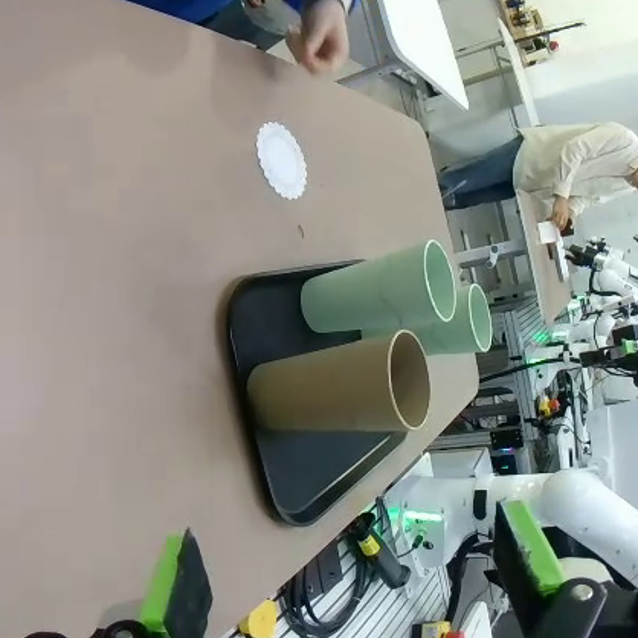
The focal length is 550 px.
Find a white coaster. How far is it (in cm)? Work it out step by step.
Location: (281, 159)
Edge pixels: (265, 123), (297, 197)
Apparent span = sqrt((297 - 265)^2 + (197 - 123)^2) = 81 px
Real span: about 9.8 cm
Distance from the camera = focal length * real span / apparent span = 550 * 9.8 / 81 = 66.5 cm
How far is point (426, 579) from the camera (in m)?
1.108
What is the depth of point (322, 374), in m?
0.469
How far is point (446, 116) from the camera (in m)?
3.974
